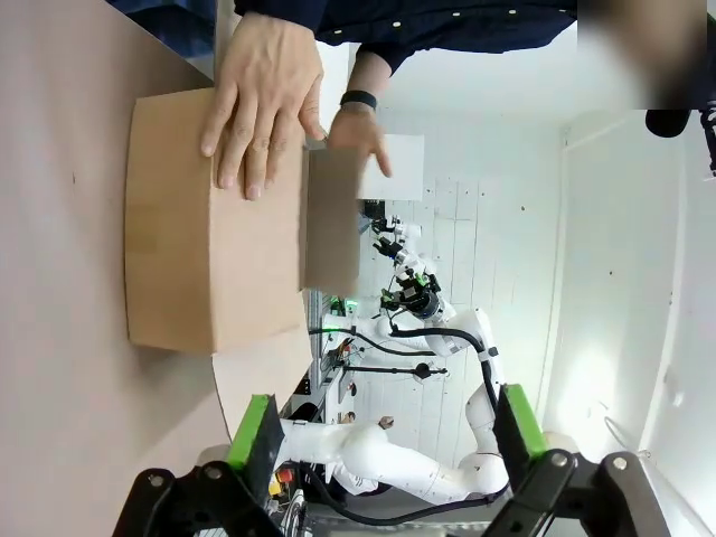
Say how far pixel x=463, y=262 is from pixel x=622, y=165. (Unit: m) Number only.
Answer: 1.54
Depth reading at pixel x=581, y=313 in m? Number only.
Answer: 2.94
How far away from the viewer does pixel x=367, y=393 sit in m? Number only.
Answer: 3.41
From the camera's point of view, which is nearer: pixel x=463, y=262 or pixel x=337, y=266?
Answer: pixel x=337, y=266
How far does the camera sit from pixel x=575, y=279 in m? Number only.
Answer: 3.05
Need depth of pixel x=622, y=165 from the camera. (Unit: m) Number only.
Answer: 2.37
